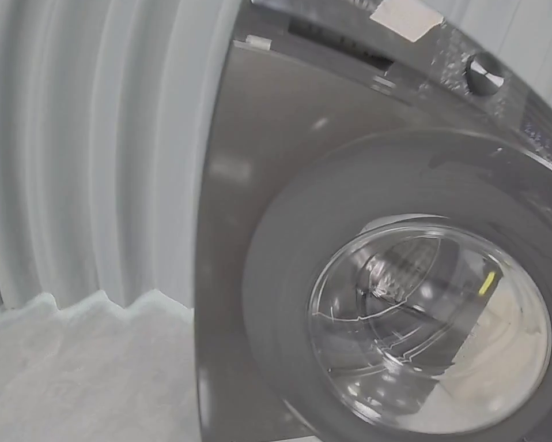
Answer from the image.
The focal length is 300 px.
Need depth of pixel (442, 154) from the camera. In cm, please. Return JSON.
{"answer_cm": 23.7}
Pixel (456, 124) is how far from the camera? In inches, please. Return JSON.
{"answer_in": 14.0}
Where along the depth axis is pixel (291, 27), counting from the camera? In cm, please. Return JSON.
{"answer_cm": 29.6}
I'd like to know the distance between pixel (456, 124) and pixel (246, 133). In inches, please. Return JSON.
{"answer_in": 10.5}
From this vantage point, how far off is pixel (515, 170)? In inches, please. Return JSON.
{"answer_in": 7.8}
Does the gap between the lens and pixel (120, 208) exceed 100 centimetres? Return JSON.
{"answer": false}
